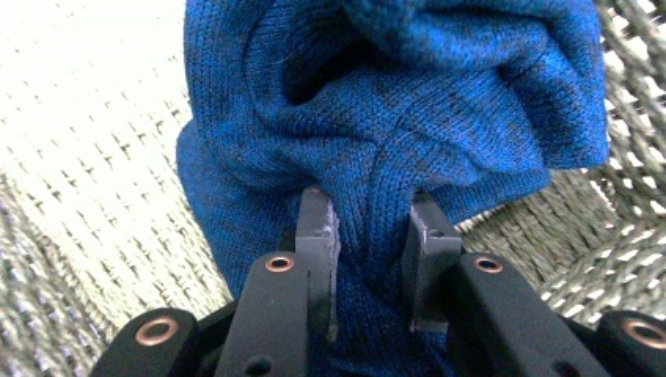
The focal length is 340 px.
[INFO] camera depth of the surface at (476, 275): 0.068 metres.
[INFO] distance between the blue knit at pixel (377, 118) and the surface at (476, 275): 0.043 metres.
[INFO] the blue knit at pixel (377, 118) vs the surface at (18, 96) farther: The surface at (18, 96).
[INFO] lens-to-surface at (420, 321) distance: 0.081 metres.
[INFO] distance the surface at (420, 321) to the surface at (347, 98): 0.058 metres.
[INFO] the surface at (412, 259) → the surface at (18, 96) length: 0.216 metres.
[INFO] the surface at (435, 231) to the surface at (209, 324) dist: 0.052 metres.
